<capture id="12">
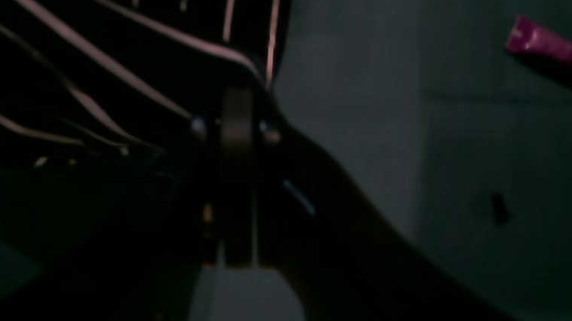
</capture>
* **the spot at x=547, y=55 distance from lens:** 10.6 inches
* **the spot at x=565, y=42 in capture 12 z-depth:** 10.6 inches
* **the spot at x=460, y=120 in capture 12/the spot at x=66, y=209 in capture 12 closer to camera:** The spot at x=66, y=209 in capture 12
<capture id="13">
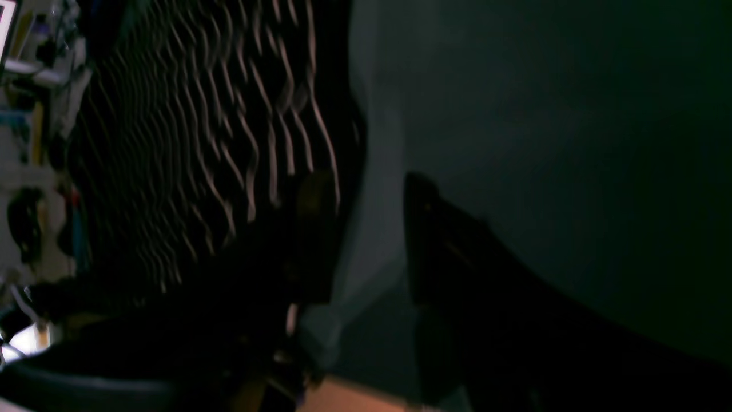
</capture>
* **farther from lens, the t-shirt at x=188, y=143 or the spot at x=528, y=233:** The t-shirt at x=188, y=143
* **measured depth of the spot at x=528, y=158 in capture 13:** 5.9 inches
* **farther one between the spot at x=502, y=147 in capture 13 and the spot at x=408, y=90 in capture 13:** The spot at x=408, y=90 in capture 13
